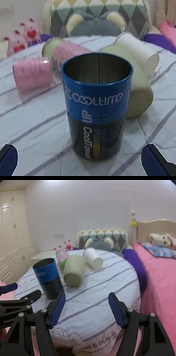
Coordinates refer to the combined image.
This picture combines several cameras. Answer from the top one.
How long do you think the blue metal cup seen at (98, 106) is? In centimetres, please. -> 12.1
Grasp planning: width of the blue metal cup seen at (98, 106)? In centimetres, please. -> 5.9
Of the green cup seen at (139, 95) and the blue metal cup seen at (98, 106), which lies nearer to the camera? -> blue metal cup
